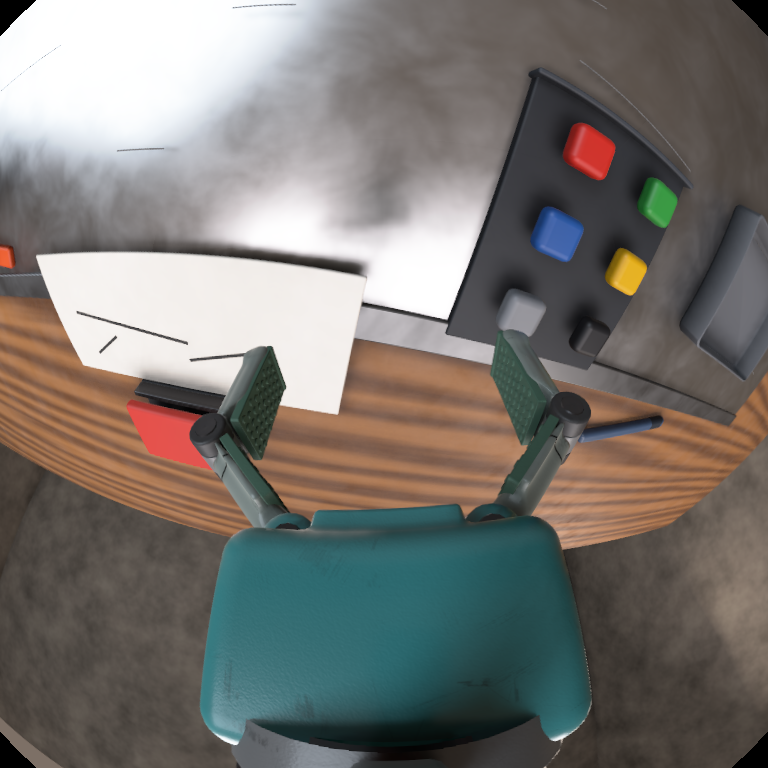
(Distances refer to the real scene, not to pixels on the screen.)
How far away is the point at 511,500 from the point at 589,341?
0.185 m

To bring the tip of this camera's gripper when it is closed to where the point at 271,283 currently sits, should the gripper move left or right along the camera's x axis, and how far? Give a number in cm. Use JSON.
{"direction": "left", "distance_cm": 7.5}

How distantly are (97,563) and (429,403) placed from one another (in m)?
2.394

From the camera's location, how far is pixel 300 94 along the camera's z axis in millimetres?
120

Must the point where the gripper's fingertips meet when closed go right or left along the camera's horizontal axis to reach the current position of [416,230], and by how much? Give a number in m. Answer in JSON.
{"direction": "right", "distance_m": 0.020}

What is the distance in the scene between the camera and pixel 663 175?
12.6 centimetres

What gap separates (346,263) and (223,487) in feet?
1.260

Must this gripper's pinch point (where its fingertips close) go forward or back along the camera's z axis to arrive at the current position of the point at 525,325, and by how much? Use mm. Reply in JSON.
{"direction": "forward", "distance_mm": 57}

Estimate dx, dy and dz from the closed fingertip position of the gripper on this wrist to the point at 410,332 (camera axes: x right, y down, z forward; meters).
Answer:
(0.019, -0.026, 0.091)

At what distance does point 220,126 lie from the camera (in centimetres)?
12.7

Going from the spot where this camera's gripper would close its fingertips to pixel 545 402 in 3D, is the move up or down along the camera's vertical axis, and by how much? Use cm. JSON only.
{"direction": "down", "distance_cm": 1.8}

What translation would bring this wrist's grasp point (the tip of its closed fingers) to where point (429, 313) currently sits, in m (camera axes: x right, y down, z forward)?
(0.033, -0.040, 0.087)

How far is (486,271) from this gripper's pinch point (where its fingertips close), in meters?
0.109

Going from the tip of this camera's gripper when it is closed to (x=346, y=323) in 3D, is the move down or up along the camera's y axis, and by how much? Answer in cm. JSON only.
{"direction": "up", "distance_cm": 3.1}

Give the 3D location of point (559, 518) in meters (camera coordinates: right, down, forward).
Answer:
(0.354, 0.271, 0.521)

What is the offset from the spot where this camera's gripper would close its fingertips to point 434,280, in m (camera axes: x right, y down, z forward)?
(0.034, -0.060, 0.070)

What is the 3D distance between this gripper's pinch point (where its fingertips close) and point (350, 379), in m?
0.140

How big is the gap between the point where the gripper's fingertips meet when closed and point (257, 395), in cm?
5.7

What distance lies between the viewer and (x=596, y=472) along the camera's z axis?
407mm

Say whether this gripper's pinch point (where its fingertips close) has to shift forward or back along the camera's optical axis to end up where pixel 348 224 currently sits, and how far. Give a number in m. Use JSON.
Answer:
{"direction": "forward", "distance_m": 0.043}
